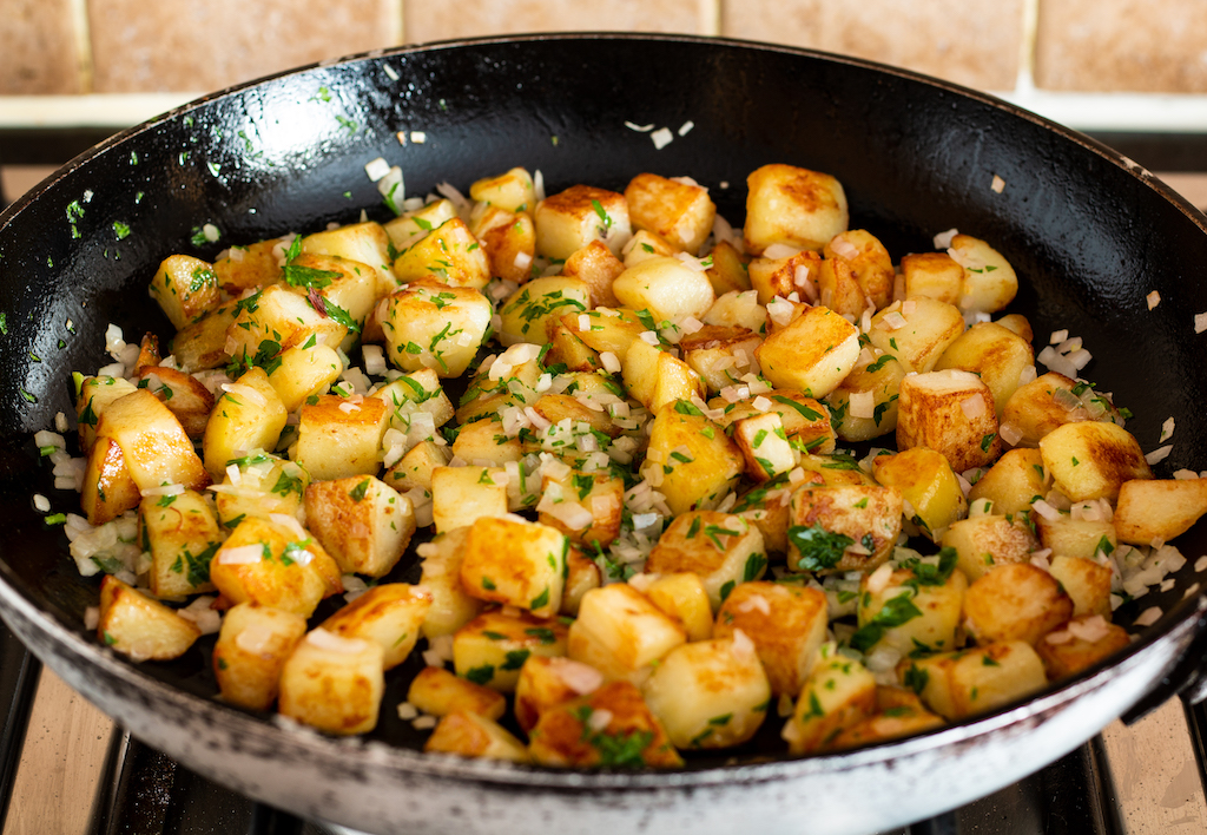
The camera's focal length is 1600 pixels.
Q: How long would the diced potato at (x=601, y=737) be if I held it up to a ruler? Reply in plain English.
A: About 0.028 m.
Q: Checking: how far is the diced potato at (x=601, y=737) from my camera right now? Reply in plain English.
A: The diced potato at (x=601, y=737) sits about 0.332 m away.
